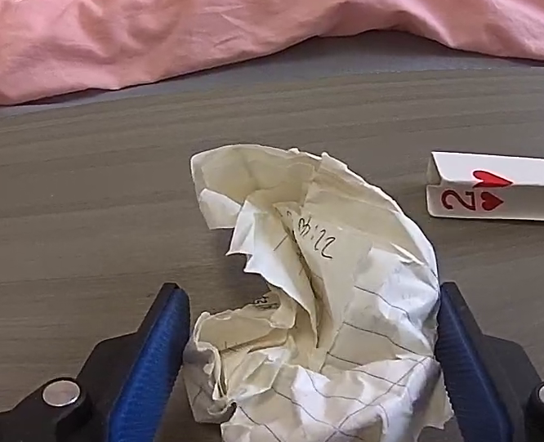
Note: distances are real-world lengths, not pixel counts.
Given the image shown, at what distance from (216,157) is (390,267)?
53 millimetres

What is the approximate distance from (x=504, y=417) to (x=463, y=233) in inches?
3.58

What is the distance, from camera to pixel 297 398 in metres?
0.094

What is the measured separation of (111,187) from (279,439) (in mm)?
105

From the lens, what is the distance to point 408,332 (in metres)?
0.101

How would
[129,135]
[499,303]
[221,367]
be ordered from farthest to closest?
[129,135]
[499,303]
[221,367]

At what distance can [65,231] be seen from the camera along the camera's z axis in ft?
0.515

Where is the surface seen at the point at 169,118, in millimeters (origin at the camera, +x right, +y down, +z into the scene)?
(-37, -36, 176)

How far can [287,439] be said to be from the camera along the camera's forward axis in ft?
0.296

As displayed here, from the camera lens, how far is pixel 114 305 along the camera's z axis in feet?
0.479

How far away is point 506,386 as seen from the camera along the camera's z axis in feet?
0.255

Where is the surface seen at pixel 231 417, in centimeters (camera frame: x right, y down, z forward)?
(-0.9, 4.2, 10.2)

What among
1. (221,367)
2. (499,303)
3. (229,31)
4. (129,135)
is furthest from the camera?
(229,31)

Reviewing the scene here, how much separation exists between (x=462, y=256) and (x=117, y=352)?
0.108 metres

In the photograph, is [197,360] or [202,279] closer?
[197,360]

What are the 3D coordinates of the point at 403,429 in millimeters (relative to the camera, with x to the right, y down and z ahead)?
(27, 44, 96)

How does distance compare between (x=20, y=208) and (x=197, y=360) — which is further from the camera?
(x=20, y=208)

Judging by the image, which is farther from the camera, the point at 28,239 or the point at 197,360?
the point at 28,239

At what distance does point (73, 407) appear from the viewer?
75 millimetres

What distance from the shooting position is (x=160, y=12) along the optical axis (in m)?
0.345

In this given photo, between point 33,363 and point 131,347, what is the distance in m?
0.066

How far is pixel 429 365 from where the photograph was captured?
0.101 meters

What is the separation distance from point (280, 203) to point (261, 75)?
250 millimetres
